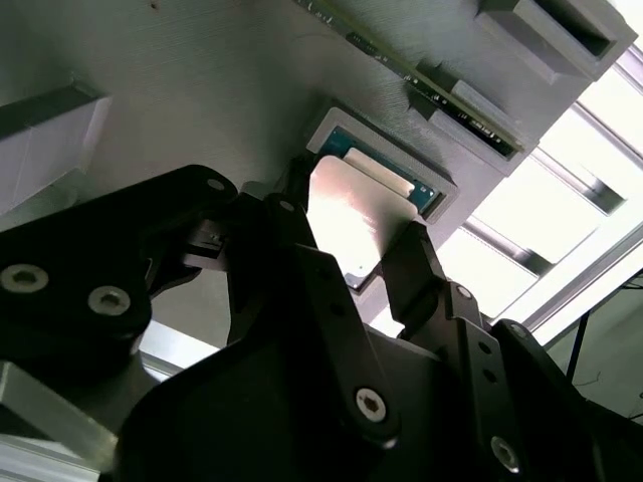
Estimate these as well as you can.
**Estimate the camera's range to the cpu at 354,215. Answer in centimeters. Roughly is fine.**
15 cm

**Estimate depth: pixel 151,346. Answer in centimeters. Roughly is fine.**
21 cm

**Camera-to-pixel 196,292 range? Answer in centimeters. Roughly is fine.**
18 cm

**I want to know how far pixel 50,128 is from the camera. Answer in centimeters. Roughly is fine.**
12 cm

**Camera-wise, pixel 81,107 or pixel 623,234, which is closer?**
pixel 81,107

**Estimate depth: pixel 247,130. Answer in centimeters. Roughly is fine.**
14 cm

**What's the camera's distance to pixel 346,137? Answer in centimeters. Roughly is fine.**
14 cm

